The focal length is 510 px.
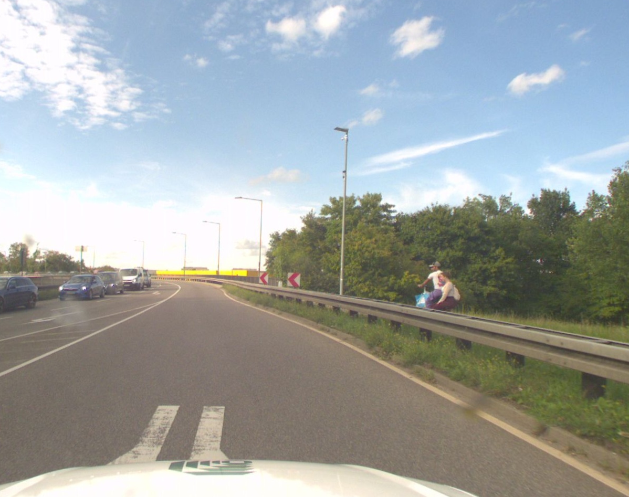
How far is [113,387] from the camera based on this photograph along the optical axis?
6208 mm

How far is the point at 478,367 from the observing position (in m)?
6.52

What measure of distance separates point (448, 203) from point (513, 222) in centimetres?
992

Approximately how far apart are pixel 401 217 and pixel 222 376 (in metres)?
45.4

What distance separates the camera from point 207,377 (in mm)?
7080

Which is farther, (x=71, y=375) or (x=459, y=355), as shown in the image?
(x=459, y=355)

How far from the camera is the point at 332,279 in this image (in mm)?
36050

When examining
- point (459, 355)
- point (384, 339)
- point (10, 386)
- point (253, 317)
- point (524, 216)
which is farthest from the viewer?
point (524, 216)

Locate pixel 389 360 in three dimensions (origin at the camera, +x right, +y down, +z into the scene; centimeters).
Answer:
(115, 185, 890)

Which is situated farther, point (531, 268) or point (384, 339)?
point (531, 268)

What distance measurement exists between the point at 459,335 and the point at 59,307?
18.5 metres

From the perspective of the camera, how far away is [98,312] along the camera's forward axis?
60.1ft

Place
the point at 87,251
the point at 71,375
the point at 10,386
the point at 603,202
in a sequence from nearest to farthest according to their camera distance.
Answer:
1. the point at 10,386
2. the point at 71,375
3. the point at 87,251
4. the point at 603,202

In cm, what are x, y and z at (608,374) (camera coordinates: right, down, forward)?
(249, 111, 515)

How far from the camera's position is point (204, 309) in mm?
19635

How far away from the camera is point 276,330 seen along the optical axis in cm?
1269

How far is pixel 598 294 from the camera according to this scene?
5069cm

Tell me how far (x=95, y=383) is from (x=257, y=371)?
2397 millimetres

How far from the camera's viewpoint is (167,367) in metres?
7.68

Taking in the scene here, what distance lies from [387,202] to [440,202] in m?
4.71

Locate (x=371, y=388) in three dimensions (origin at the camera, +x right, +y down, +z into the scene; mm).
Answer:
(659, 1783, 6793)

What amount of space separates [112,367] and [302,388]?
3.08m
